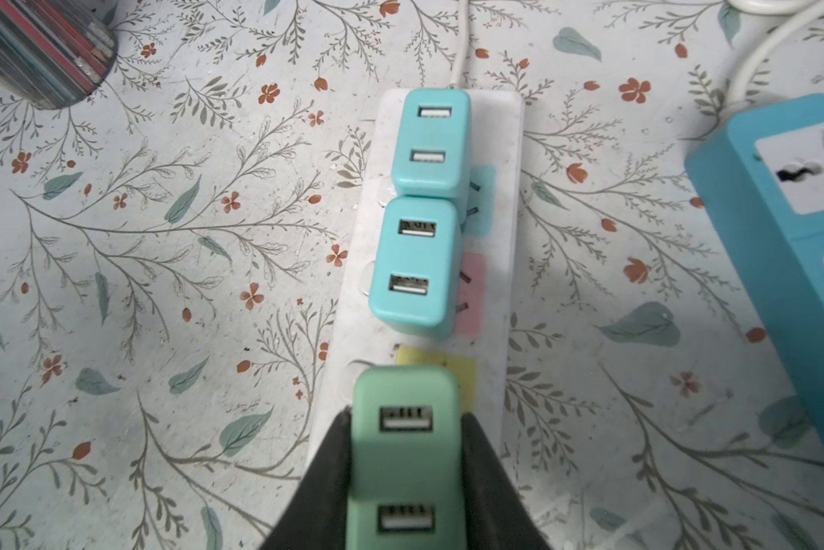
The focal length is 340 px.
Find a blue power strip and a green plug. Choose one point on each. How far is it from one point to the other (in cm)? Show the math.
Blue power strip: at (804, 194), depth ≈ 13.9 cm
Green plug: at (406, 431), depth ≈ 7.9 cm
Difference across the image ≈ 17.2 cm
Depth difference = 13.9 - 7.9 = 6.0 cm
Straight-line distance = √(difference across the image² + depth difference²) = √(17.2² + 6.0²) = 18.2 cm
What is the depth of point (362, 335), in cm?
15.3
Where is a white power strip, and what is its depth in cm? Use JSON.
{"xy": [366, 342], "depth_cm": 15.2}
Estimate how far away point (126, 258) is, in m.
0.224
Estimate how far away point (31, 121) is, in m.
0.281
